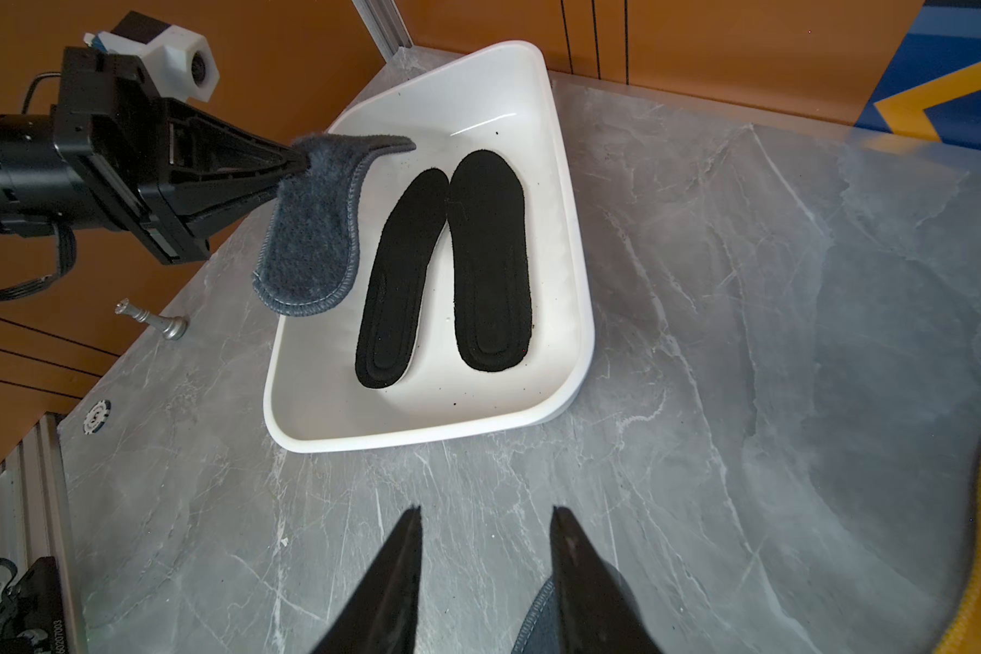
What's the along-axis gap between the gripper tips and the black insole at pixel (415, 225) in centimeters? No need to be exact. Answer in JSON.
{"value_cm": 32}
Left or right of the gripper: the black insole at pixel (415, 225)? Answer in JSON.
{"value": "left"}
